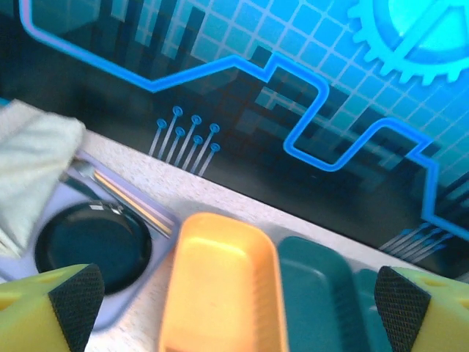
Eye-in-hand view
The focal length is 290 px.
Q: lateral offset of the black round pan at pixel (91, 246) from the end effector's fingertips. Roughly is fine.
Left 0.21 metres.
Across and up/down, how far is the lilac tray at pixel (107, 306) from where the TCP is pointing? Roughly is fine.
Left 0.17 metres, then down 0.24 metres.
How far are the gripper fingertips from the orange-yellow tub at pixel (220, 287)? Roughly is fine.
Approx. 0.39 metres.
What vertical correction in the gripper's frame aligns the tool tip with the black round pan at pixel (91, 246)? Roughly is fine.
Down 0.20 metres.
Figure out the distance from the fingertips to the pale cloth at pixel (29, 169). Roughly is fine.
Approx. 0.45 metres.
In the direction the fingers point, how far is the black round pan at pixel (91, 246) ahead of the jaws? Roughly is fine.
Approx. 0.24 metres.
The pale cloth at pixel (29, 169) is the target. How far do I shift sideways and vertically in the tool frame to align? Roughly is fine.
Left 0.31 metres, then down 0.11 metres.
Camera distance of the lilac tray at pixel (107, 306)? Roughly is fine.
Approx. 0.36 metres.
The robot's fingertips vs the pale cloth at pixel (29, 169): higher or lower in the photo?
Lower.
